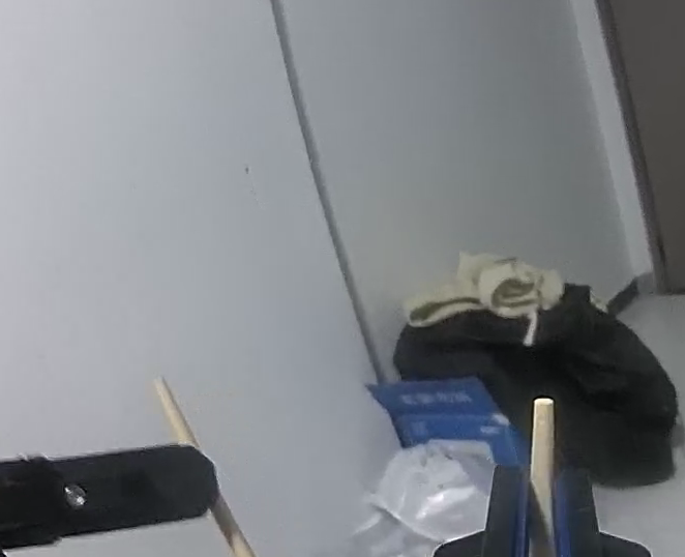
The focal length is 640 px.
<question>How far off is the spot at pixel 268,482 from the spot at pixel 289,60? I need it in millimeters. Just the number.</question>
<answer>823</answer>
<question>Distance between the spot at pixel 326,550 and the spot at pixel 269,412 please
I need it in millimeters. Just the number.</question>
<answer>303</answer>
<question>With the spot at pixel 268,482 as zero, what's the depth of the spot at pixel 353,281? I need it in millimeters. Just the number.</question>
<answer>192</answer>
